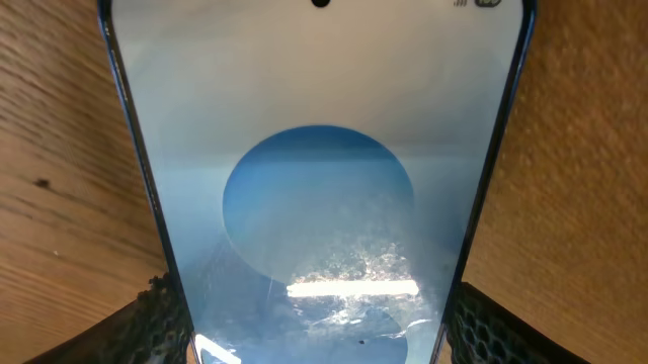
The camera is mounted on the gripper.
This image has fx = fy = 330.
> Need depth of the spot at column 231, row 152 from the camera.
Around 6.6 centimetres.
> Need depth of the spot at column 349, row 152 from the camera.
Around 6.7 centimetres.
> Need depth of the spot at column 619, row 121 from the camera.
Around 8.3 centimetres.
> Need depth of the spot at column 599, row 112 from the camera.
Around 8.1 centimetres.
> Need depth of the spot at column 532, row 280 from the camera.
Around 10.8 centimetres.
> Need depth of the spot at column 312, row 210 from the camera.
Around 7.4 centimetres.
